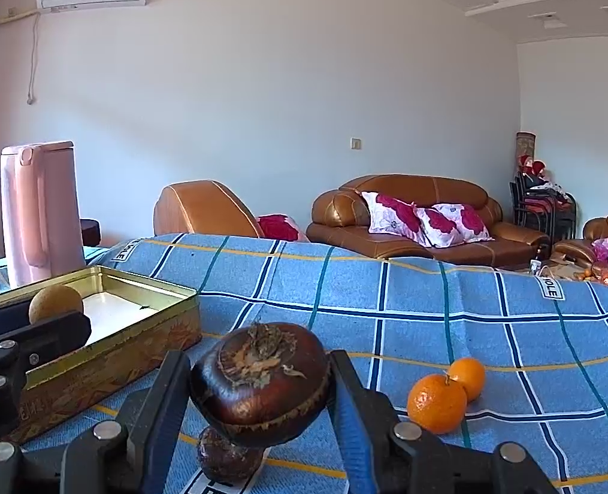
Query: Camera-to-point at [239, 67] range? No need to be exact.
Result: 2.5 m
Query: Depth estimate for the point at [18, 124], please. No need to be exact.
Result: 1.9 m
Query: What's the depth to the point at [108, 165]? No need to be exact.
Result: 2.2 m
Query: Distance between the point at [416, 89] and the point at [18, 124] please
No need to be exact.
Result: 3.3 m
Query: Tell me how far into the scene the point at [269, 366] sits, measured from the camera. No need to be exact.
Result: 0.1 m
Query: What's the distance from my viewpoint to the point at [37, 62]? No need to be exact.
Result: 1.8 m
Query: What is the distance between the camera and the point at [416, 89]? No need to be exact.
Result: 3.2 m
Query: From where this photo was taken, how far away is the point at [107, 126]? No need to be exact.
Result: 2.2 m
